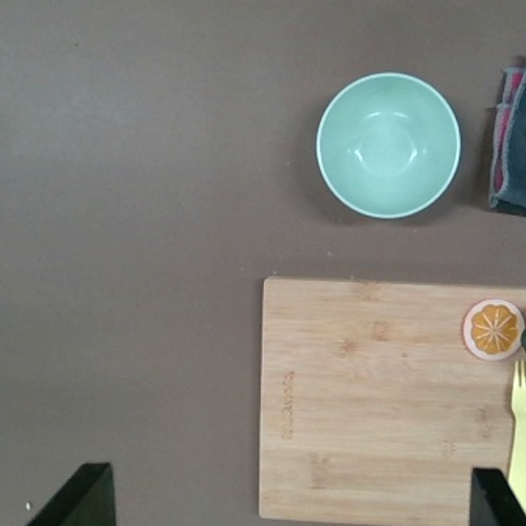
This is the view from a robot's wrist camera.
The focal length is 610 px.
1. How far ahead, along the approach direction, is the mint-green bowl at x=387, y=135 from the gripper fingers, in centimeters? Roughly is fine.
Approximately 40 centimeters
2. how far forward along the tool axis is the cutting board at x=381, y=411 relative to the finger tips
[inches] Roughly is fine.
Approximately 16 inches
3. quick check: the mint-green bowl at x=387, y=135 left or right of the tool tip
Right
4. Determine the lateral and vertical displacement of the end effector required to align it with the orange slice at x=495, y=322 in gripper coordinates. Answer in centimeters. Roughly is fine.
Right 16 centimeters / down 4 centimeters
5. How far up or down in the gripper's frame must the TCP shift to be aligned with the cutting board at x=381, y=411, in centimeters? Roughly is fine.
Down 13 centimeters
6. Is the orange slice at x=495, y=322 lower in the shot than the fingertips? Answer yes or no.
No
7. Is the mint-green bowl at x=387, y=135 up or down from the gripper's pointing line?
Up
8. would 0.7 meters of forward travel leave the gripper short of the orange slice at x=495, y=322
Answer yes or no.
No
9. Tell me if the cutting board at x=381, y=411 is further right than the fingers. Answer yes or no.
Yes
